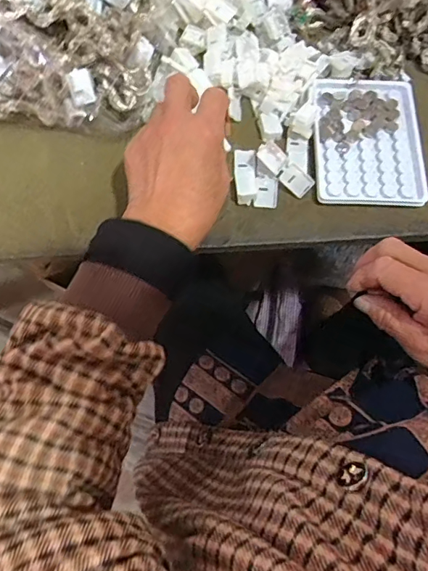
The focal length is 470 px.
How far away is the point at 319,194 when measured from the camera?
0.407m

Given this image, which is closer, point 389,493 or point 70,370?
point 389,493

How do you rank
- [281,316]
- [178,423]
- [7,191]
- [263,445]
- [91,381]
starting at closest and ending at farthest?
[91,381]
[263,445]
[7,191]
[178,423]
[281,316]

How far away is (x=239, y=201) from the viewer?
1.314ft

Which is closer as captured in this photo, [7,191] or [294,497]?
[294,497]

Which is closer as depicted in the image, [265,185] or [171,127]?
[171,127]

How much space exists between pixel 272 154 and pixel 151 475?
0.298 m

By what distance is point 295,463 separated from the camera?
27.6 centimetres

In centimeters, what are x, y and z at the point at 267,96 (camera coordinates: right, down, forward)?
(4.8, -17.2, 41.7)

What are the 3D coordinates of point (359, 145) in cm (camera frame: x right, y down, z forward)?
(13.1, -12.7, 41.9)

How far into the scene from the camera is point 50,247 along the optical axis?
0.390m

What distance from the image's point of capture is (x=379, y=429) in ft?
1.006

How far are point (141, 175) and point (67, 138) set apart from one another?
0.125 meters

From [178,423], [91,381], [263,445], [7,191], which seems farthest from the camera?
[178,423]

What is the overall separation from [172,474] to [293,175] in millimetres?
275

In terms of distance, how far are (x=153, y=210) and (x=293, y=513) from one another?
20.1 centimetres

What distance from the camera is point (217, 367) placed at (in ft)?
1.654

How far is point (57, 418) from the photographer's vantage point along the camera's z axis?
0.833ft

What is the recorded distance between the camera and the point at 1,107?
40.2 centimetres

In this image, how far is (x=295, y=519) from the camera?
0.225 m

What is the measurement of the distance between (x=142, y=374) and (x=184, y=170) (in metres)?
0.142

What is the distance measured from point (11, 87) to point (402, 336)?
1.262 ft

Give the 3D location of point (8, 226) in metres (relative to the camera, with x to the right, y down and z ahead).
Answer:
(-0.175, -0.051, 0.392)
